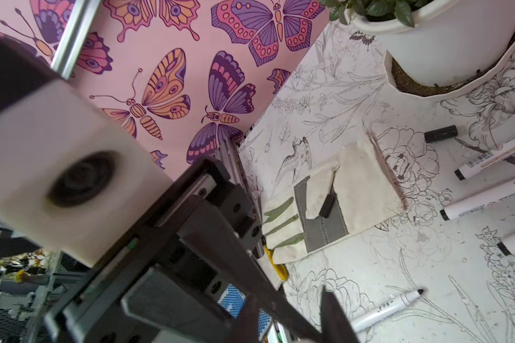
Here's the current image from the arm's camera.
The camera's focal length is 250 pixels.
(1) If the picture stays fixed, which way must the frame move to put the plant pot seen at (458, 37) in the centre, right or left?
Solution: right
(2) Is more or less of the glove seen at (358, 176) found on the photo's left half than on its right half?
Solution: less
